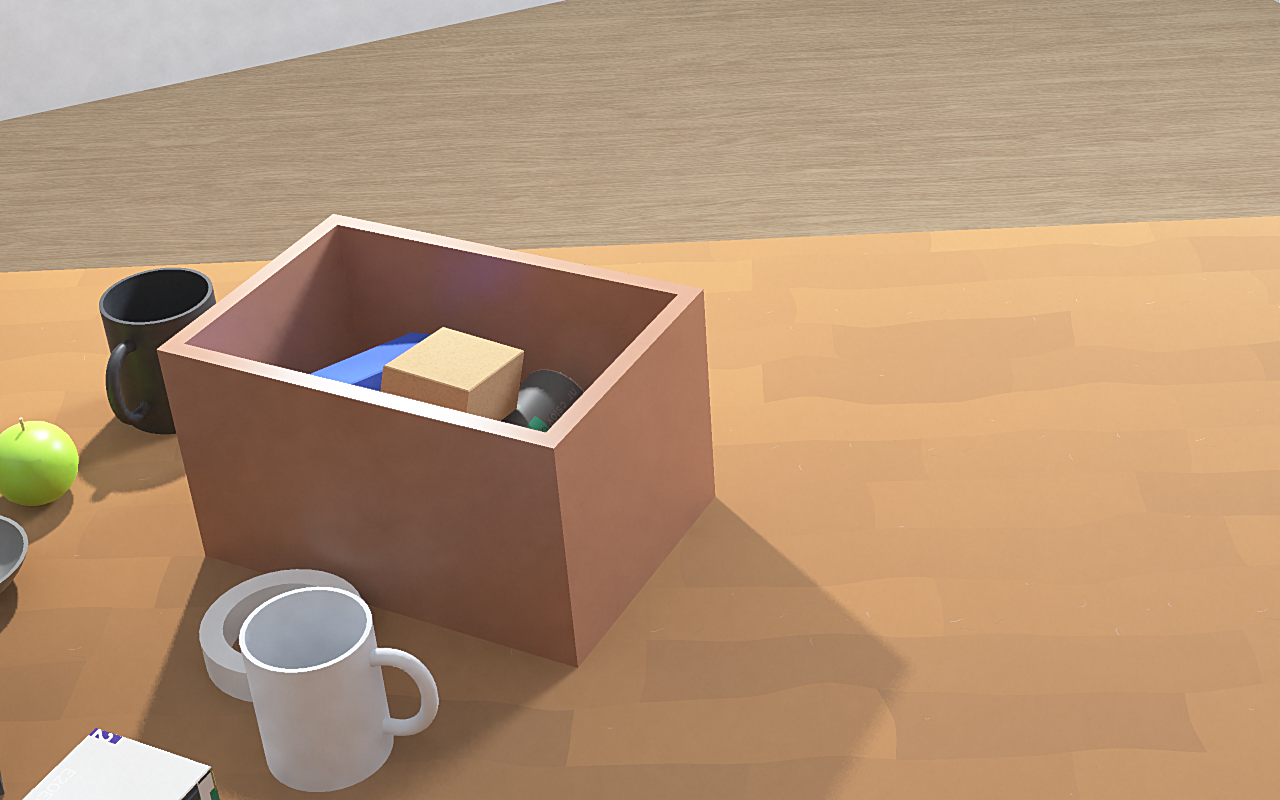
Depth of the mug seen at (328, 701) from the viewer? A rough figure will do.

Around 1.1 m.

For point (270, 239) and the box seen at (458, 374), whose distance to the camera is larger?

Point (270, 239).

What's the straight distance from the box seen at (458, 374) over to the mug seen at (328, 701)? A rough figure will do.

Around 0.2 m.

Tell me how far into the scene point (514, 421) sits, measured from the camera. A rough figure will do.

Around 1.3 m.

